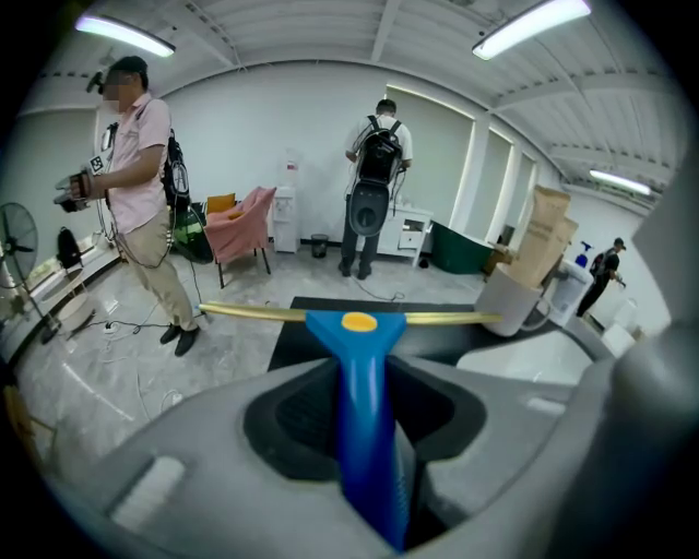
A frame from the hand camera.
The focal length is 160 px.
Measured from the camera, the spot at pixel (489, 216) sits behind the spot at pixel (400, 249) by 0.41 m.
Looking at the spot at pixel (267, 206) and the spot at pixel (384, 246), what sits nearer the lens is the spot at pixel (267, 206).
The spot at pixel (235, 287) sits 1.28 m from the camera.
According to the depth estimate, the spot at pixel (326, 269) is 1.82 m from the camera.
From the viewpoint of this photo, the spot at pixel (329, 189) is 2.02 m away.
